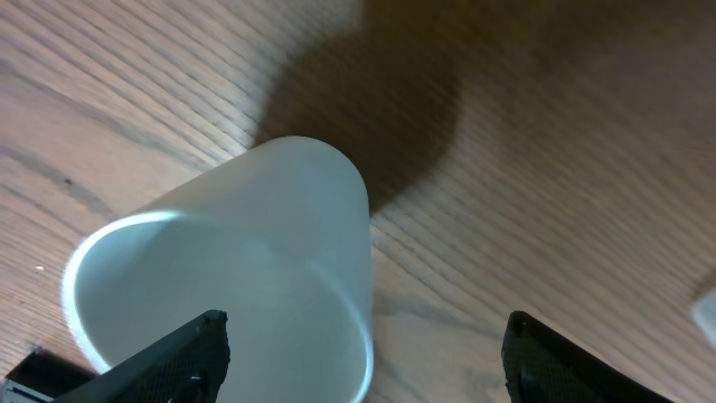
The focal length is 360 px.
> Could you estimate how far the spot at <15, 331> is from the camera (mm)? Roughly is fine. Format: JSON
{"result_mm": 236}
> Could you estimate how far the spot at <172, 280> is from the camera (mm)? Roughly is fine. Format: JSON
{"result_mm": 119}
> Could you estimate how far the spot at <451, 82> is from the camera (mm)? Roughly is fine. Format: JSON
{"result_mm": 133}
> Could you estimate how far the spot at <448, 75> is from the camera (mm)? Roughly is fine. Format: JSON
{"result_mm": 132}
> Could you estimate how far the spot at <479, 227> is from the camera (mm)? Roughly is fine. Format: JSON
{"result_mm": 159}
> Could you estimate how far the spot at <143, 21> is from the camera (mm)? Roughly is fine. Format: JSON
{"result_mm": 136}
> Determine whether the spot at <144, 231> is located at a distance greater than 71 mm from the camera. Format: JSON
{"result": true}
